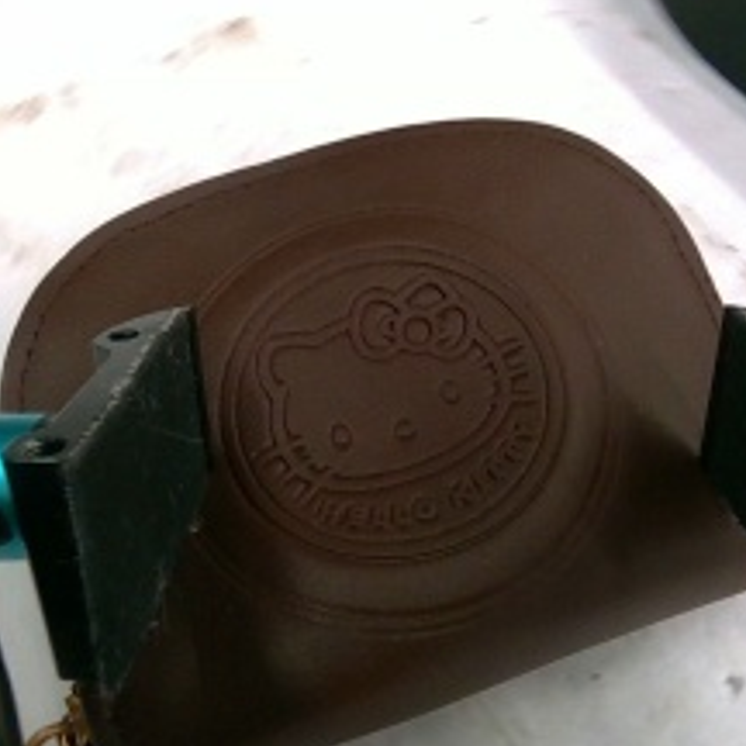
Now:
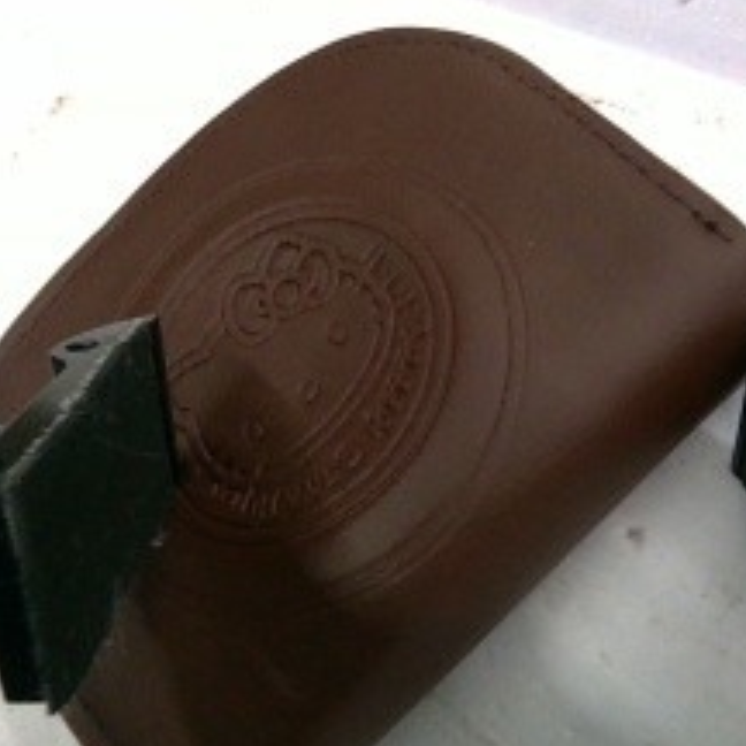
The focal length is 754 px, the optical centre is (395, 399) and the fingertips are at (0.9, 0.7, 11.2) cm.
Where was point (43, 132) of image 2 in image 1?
[195, 64]
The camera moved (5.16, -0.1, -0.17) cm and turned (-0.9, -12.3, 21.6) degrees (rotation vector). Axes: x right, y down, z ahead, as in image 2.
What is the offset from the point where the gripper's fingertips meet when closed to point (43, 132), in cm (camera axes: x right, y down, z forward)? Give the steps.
Match in image 1: (195, 64)
Lens distortion: small
Without the rotation = (195, 64) rotated by (0.9, 12.3, -21.6) degrees = (252, 131)
Parallax in x = 252 − 43 = 209 px
Pixels from centre = 252 − 395 = -143 px
Depth = (focal length × move right − pixels from centre × move ahead) / parallax = (754 × 5.16 − (-143) × (-0.17)) / 209 = (3890.64 − 24.31) / 209 = 3866.33 / 209 = 18.5 cm
Right of the camera = (x − centre x) × depth / focal length = (43 − 395) × 18.5 / 754 = -8.6 cm
Down from the camera = (y − centre y) × depth / focal length = (132 − 399) × 18.5 / 754 = -6.6 cm
Offset = (right, down, depth) − fingertips = (-8.6, -6.6, 18.5) − (0.9, 0.7, 11.2) = (-9.5, -7.3, 7.3) cm
Would the fingertips close on that exact spot? no
